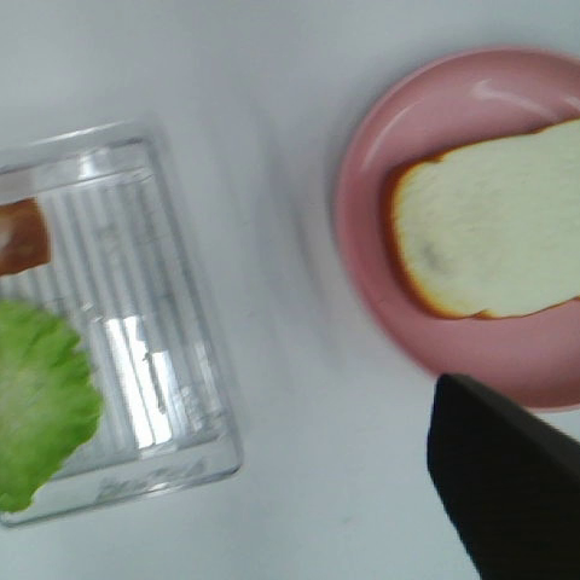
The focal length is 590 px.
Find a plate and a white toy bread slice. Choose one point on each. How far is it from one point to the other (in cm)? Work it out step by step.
Plate: at (497, 91), depth ≈ 34.6 cm
White toy bread slice: at (494, 218), depth ≈ 32.9 cm
Difference in the image plane ≈ 7.5 cm
Depth difference = 34.6 - 32.9 = 1.7 cm
Total distance = √(difference in the image plane² + depth difference²) = √(7.5² + 1.7²) = 7.7 cm
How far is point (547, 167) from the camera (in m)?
0.326
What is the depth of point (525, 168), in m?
0.328
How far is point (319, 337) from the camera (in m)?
0.354
